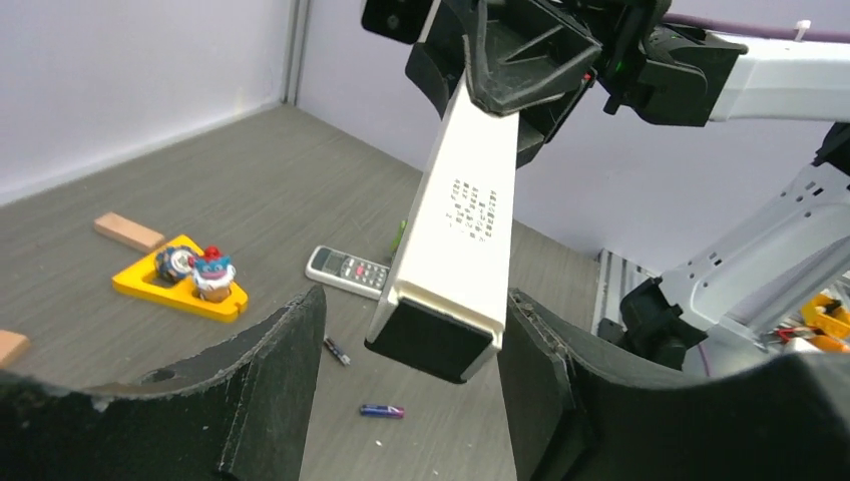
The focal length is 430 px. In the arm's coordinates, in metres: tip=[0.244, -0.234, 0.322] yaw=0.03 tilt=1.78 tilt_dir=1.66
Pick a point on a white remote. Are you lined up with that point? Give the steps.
White remote: at (338, 270)
Where the gripper would land if lowered straight down: (415, 294)
Offset right in the picture ≈ -0.032 m
Offset up in the picture ≈ 0.318 m
Picture right, in the arm's axes = (cos(yaw), sin(yaw)) = (cos(0.03), sin(0.03)) = (1.000, 0.030)
Picture up, in the arm's axes = (-sin(yaw), cos(yaw)) = (-0.030, 1.000)
Move = offset right · picture right + offset up · picture up = -0.032 · (1.000, 0.030) + 0.318 · (-0.030, 1.000) = (-0.042, 0.317) m
New position = tip + move = (0.244, -0.234) + (-0.042, 0.317) = (0.202, 0.083) m
Distance to move = √((-0.042)² + 0.317²) = 0.320 m
Lined up (within 0.02 m)? 0.320 ≥ 0.02, so no
